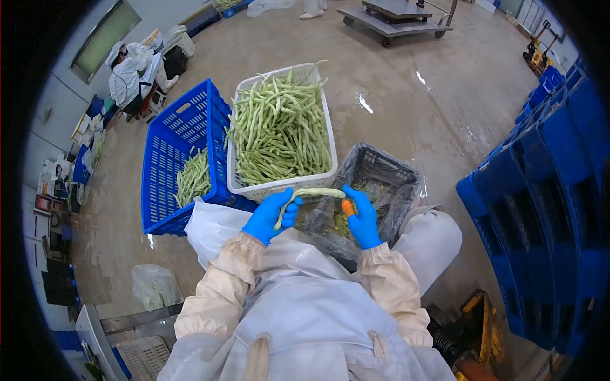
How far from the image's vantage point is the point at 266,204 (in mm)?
388

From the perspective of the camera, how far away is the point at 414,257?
1.272 feet

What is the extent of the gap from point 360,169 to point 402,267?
51.4 cm

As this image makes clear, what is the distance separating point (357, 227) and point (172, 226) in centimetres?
71.0

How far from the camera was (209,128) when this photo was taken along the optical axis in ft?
1.942

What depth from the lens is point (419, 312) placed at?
0.325 meters

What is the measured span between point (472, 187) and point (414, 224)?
448 mm

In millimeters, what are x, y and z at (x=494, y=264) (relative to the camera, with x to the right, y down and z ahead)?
(822, 291, 607)

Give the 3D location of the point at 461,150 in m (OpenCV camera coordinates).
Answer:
(0.693, -0.257, 0.752)

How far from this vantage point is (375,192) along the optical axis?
0.815 meters

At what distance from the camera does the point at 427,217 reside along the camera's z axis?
1.405ft

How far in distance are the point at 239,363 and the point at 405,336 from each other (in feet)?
0.895

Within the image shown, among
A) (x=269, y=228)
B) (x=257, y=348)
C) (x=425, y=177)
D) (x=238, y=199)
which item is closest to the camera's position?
(x=257, y=348)

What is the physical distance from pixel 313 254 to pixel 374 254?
203mm

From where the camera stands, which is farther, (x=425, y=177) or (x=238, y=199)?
(x=425, y=177)

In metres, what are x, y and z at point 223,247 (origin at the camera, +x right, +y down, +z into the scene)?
(-0.184, 0.084, 0.334)

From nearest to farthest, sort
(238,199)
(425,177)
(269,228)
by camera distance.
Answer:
(269,228), (238,199), (425,177)

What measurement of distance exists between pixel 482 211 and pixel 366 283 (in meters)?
0.630

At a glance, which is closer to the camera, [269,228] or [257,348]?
[257,348]

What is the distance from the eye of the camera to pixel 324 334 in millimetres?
196

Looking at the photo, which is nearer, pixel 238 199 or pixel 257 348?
pixel 257 348

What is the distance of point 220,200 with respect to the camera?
595 millimetres

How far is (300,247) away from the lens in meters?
0.541
